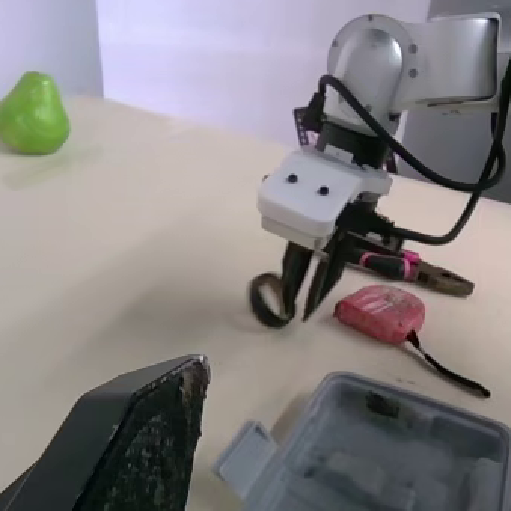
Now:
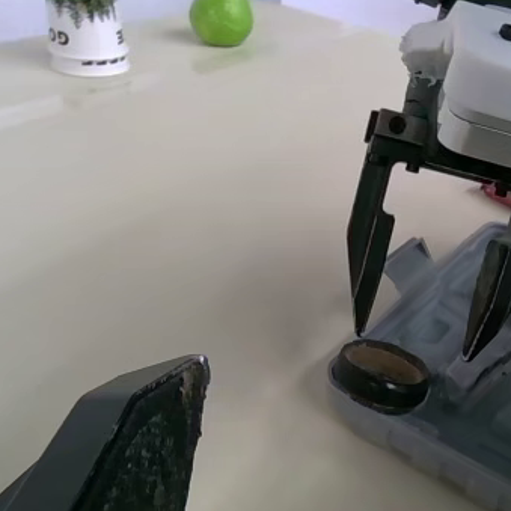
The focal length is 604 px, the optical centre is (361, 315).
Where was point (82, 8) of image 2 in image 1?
out of view
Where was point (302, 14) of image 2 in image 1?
[126, 108]
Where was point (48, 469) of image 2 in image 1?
on the gripper
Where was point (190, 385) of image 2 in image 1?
on the gripper
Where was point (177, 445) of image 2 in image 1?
on the gripper
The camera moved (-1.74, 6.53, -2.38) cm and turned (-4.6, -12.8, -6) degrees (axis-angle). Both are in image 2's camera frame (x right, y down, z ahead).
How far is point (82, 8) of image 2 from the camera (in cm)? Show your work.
In image 1: out of view, so can't triangulate
Estimated depth ≈ 57.8 cm
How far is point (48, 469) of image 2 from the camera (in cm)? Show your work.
In image 1: it moves with the camera, so can't triangulate
Estimated depth ≈ 6.2 cm
